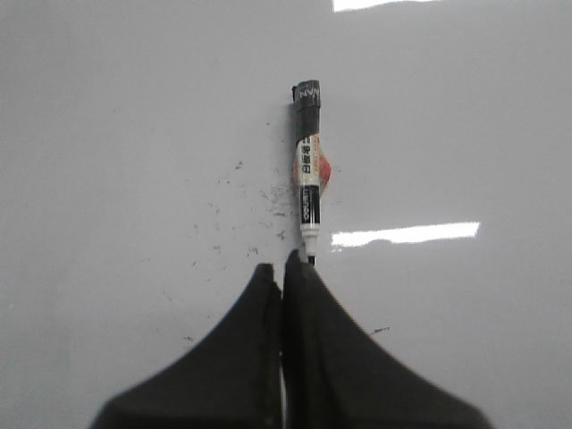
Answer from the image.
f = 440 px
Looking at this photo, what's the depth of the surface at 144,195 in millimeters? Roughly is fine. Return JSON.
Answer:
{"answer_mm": 349}
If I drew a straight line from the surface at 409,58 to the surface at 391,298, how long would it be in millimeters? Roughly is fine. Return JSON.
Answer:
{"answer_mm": 193}
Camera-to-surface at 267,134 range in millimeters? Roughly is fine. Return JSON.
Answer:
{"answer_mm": 354}
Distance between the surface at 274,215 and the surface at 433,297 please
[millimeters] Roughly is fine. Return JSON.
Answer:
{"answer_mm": 133}
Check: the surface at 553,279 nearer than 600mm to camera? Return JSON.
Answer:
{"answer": true}
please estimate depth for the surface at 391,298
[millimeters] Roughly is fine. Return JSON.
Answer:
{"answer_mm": 329}
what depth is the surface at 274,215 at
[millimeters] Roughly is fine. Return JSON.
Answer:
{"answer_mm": 343}
